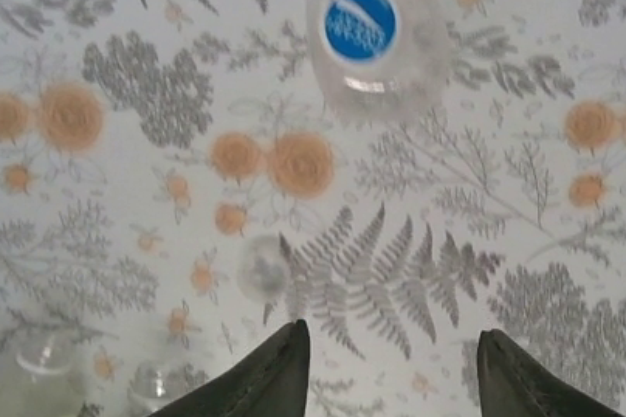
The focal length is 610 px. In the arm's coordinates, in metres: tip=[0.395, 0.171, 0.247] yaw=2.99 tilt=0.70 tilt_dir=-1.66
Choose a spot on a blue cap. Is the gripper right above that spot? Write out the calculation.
Blue cap: pixel (360, 24)
Going straight down, the gripper lands at: (418, 228)
Error right in the image ≈ -0.017 m
Error up in the image ≈ 0.089 m
Image right, in the arm's axes = (cos(yaw), sin(yaw)) = (cos(2.99), sin(2.99)) = (-0.989, 0.151)
Image up, in the arm's axes = (-sin(yaw), cos(yaw)) = (-0.151, -0.989)
Move = error right × image right + error up × image up = -0.017 × (-0.989, 0.151) + 0.089 × (-0.151, -0.989) = (0.003, -0.091) m
Target = tip + move = (0.395, 0.171) + (0.003, -0.091) = (0.398, 0.080) m
Distance to move = √(0.003² + (-0.091)²) = 0.091 m
Lined up (within 0.02 m)? 0.091 ≥ 0.02, so no
